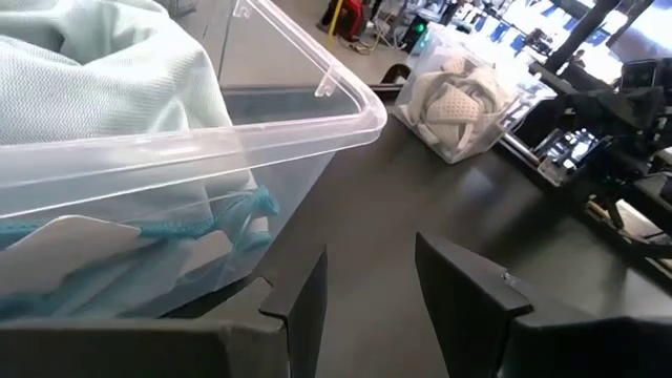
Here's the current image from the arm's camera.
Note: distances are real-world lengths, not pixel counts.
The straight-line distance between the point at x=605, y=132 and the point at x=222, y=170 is 60.6 cm.
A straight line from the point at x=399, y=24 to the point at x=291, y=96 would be 476.3 cm long.
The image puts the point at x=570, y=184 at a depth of 64.8 cm.
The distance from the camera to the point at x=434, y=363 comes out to 25.6 cm.
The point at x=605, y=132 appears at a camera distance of 51.2 cm.
